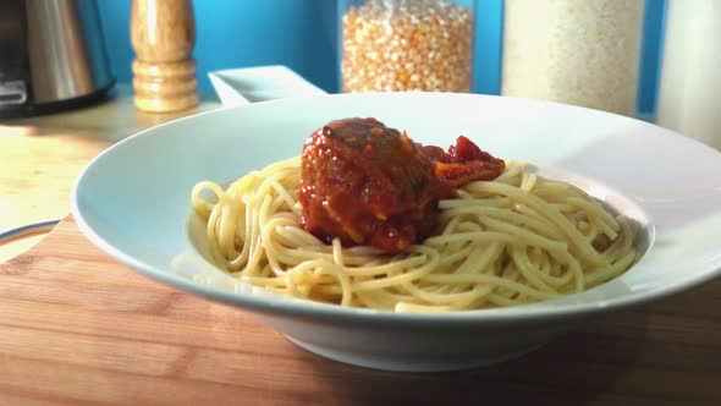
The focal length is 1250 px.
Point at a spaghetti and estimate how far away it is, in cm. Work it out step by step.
Position in the image: (434, 272)
Edges: (207, 239), (636, 250)
Apparent size = √((636 - 207)² + (250 - 239)²) = 429 px
True size ≈ 16.9 cm
Depth = focal length × true size / apparent size = 1250 × 16.9 / 429 = 49.2 cm
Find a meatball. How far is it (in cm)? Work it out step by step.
Position in the image: (379, 182)
Edges: (298, 192), (501, 170)
Apparent size = √((501 - 298)² + (192 - 170)²) = 204 px
True size ≈ 7.5 cm
Depth = focal length × true size / apparent size = 1250 × 7.5 / 204 = 46.0 cm
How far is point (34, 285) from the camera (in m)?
0.491
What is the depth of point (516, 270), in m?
0.492
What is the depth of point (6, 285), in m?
0.491
